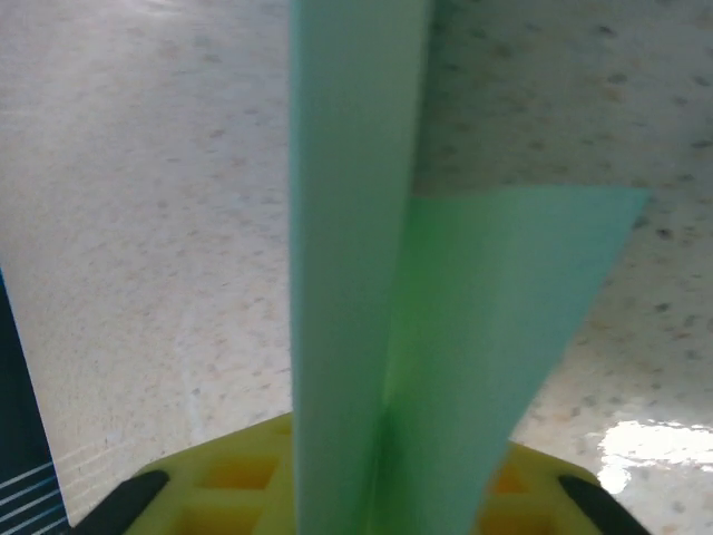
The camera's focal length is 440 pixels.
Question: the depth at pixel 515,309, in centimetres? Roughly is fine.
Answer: It's roughly 12 centimetres from the lens.

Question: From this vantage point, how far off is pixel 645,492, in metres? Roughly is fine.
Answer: It's about 0.11 metres away.

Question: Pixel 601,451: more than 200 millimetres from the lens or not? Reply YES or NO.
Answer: NO.

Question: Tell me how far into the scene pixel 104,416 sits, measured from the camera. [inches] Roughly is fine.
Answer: Somewhere near 14 inches.

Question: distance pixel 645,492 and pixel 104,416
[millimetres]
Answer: They're about 385 millimetres apart.

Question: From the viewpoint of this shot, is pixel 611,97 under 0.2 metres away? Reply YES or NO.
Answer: YES.

